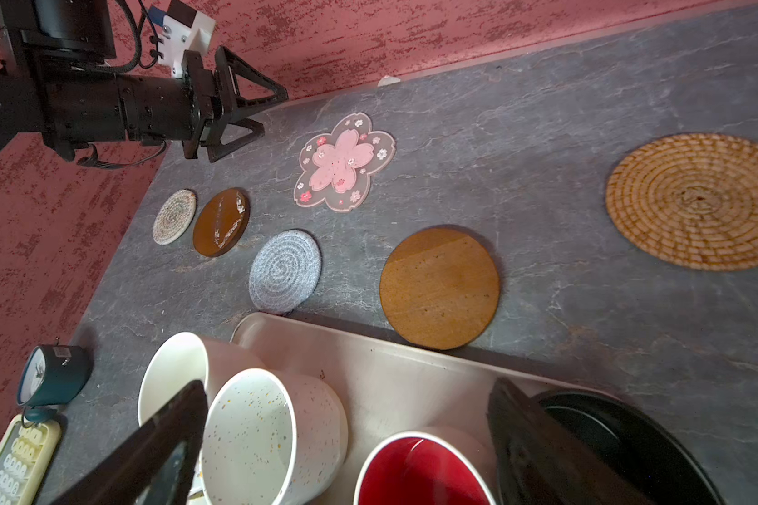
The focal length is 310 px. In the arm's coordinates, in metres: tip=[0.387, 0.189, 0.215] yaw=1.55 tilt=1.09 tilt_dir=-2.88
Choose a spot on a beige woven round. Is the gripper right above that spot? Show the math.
Beige woven round: at (695, 192)
Going straight down, the gripper lands at: (460, 420)
Offset right in the picture ~ 0.200 m
Offset up in the picture ~ 0.137 m
Picture right, in the arm's axes = (cos(yaw), sin(yaw)) = (cos(1.55), sin(1.55)) = (0.021, 1.000)
Picture up, in the arm's axes = (-sin(yaw), cos(yaw)) = (-1.000, 0.021)
Move = offset right * picture right + offset up * picture up = 0.200 * (0.021, 1.000) + 0.137 * (-1.000, 0.021) = (-0.133, 0.203) m
New position = tip + move = (0.387, 0.189) + (-0.133, 0.203) = (0.254, 0.392) m
Distance to move = sqrt((-0.133)**2 + 0.203**2) = 0.243 m
Lined up (within 0.02 m)? 0.243 >= 0.02, so no
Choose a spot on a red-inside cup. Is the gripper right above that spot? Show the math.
Red-inside cup: at (416, 473)
Going straight down, the gripper lands at: (460, 420)
Offset right in the picture ~ -0.036 m
Offset up in the picture ~ -0.034 m
Picture right, in the arm's axes = (cos(yaw), sin(yaw)) = (cos(1.55), sin(1.55)) = (0.021, 1.000)
Picture up, in the arm's axes = (-sin(yaw), cos(yaw)) = (-1.000, 0.021)
Move = offset right * picture right + offset up * picture up = -0.036 * (0.021, 1.000) + (-0.034) * (-1.000, 0.021) = (0.033, -0.037) m
New position = tip + move = (0.387, 0.189) + (0.033, -0.037) = (0.420, 0.152) m
Distance to move = sqrt(0.033**2 + (-0.037)**2) = 0.050 m
Lined up (within 0.02 m)? 0.050 >= 0.02, so no
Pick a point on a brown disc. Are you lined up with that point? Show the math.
Brown disc: at (440, 279)
Going straight down, the gripper lands at: (460, 420)
Offset right in the picture ~ 0.005 m (measured in the arm's xy plane; from this camera angle, the point appears left of the landing spot)
Offset up in the picture ~ 0.107 m
Picture right, in the arm's axes = (cos(yaw), sin(yaw)) = (cos(1.55), sin(1.55)) = (0.021, 1.000)
Picture up, in the arm's axes = (-sin(yaw), cos(yaw)) = (-1.000, 0.021)
Move = offset right * picture right + offset up * picture up = 0.005 * (0.021, 1.000) + 0.107 * (-1.000, 0.021) = (-0.107, 0.007) m
New position = tip + move = (0.387, 0.189) + (-0.107, 0.007) = (0.280, 0.196) m
Distance to move = sqrt((-0.107)**2 + 0.007**2) = 0.107 m
Lined up (within 0.02 m)? 0.107 >= 0.02, so no
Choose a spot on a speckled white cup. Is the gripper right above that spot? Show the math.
Speckled white cup: at (277, 426)
Going straight down, the gripper lands at: (460, 420)
Offset right in the picture ~ -0.173 m
Offset up in the picture ~ -0.005 m
Picture right, in the arm's axes = (cos(yaw), sin(yaw)) = (cos(1.55), sin(1.55)) = (0.021, 1.000)
Picture up, in the arm's axes = (-sin(yaw), cos(yaw)) = (-1.000, 0.021)
Move = offset right * picture right + offset up * picture up = -0.173 * (0.021, 1.000) + (-0.005) * (-1.000, 0.021) = (0.001, -0.173) m
New position = tip + move = (0.387, 0.189) + (0.001, -0.173) = (0.388, 0.016) m
Distance to move = sqrt(0.001**2 + (-0.173)**2) = 0.173 m
Lined up (within 0.02 m)? 0.173 >= 0.02, so no
